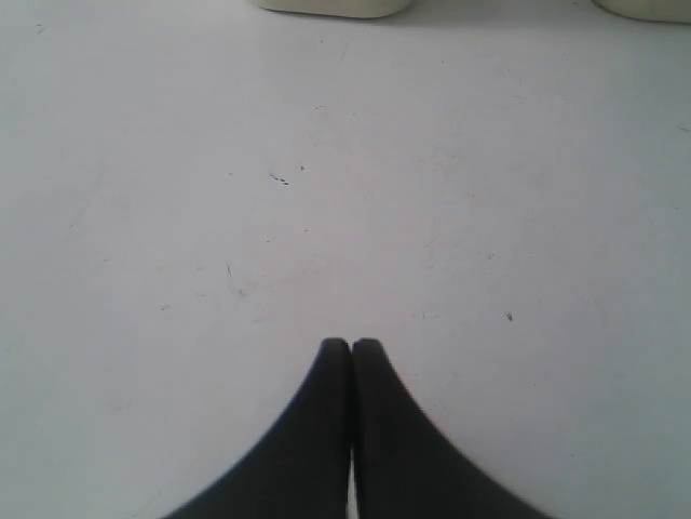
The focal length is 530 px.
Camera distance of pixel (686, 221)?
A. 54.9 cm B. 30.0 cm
B.
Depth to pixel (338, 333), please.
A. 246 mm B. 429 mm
A.
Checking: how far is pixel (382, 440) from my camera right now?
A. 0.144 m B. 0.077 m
B.
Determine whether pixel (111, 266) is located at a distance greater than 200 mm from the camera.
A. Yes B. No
A.
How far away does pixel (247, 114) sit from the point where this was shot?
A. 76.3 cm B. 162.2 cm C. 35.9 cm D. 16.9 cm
C.
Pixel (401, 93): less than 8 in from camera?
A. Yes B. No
B.
